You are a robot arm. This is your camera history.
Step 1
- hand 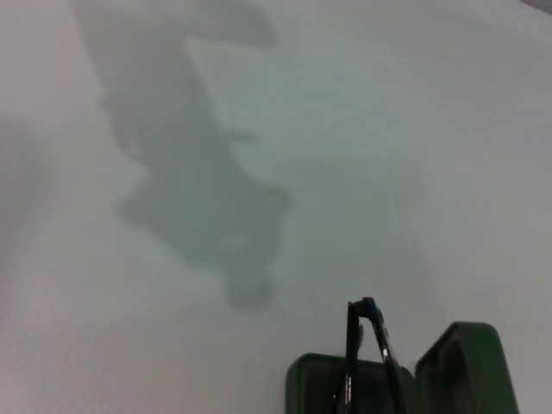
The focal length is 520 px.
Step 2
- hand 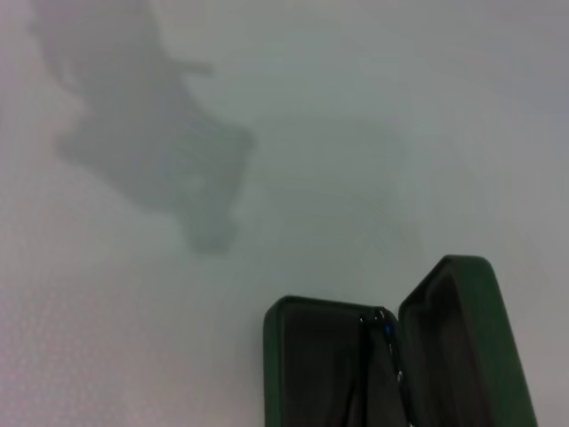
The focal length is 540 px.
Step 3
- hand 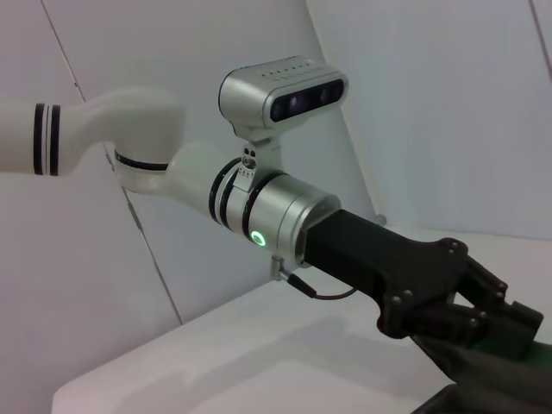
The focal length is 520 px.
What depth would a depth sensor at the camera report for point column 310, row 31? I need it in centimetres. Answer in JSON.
{"value_cm": 87.6}
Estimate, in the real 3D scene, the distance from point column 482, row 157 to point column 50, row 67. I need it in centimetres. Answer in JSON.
{"value_cm": 58.7}
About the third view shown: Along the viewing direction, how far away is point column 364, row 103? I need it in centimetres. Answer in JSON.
{"value_cm": 83.3}
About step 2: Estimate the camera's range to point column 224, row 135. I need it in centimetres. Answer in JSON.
{"value_cm": 23.6}
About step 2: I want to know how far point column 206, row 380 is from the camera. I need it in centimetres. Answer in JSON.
{"value_cm": 18.2}
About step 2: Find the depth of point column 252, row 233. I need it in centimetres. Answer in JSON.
{"value_cm": 21.8}
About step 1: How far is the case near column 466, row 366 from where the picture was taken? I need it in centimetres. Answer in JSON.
{"value_cm": 17.6}
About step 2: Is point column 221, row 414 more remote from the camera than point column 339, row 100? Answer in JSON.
{"value": false}
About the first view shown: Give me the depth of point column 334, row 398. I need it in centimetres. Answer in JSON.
{"value_cm": 20.7}
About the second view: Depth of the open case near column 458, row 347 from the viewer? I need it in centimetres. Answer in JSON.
{"value_cm": 16.8}
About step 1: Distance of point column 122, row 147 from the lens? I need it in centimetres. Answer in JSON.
{"value_cm": 23.8}
